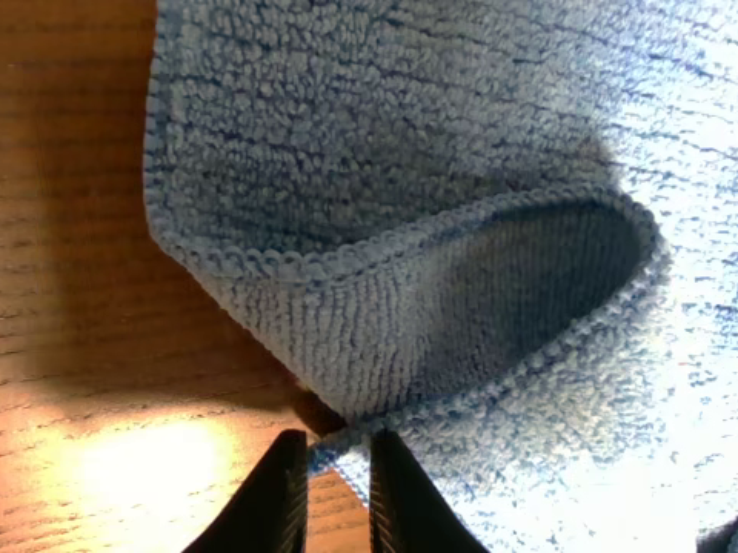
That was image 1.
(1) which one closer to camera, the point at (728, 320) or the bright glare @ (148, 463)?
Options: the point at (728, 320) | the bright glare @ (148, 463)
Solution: the bright glare @ (148, 463)
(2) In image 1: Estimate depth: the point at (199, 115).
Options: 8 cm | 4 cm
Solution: 8 cm
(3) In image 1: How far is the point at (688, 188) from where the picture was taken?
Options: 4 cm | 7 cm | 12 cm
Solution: 12 cm
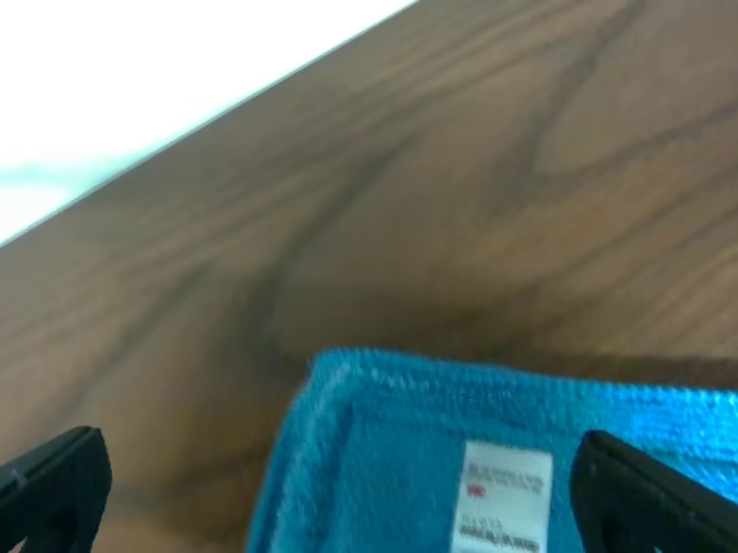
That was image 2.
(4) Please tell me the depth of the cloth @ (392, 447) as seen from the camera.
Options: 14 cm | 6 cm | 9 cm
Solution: 14 cm
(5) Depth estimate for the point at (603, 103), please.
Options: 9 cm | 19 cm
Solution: 19 cm
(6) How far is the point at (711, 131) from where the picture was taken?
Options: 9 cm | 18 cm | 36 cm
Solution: 18 cm
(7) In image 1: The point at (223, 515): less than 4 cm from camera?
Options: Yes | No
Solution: No
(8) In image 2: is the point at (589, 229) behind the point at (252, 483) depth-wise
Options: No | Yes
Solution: Yes
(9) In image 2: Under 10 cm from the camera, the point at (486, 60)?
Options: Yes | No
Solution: No
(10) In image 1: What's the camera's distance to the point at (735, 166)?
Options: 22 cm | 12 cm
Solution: 12 cm
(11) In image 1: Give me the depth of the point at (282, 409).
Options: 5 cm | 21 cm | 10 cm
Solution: 10 cm
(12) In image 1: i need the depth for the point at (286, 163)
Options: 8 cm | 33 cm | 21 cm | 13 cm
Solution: 8 cm
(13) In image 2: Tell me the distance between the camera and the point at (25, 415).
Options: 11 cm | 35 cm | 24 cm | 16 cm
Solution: 16 cm
